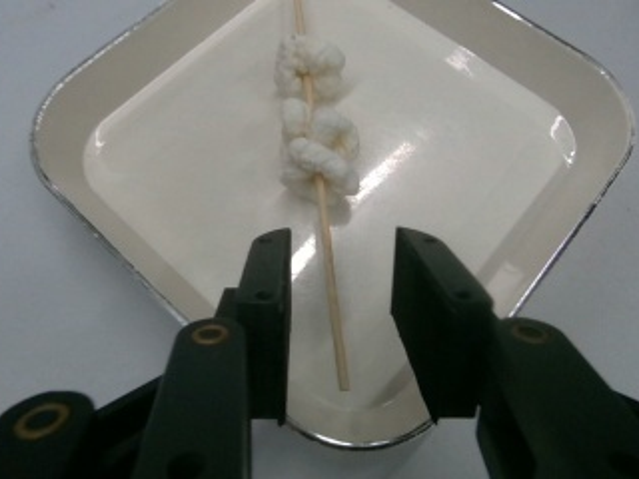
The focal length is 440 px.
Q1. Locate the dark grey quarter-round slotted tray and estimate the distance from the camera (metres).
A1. This photo doesn't show any dark grey quarter-round slotted tray.

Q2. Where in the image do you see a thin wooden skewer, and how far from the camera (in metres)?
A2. (328, 262), 0.14 meters

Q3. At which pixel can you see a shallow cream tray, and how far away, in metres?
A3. (76, 102), 0.14 meters

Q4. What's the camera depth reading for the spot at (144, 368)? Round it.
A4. Approximately 0.12 meters.

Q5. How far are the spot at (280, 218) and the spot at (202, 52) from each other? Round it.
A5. Roughly 0.07 meters in a straight line.

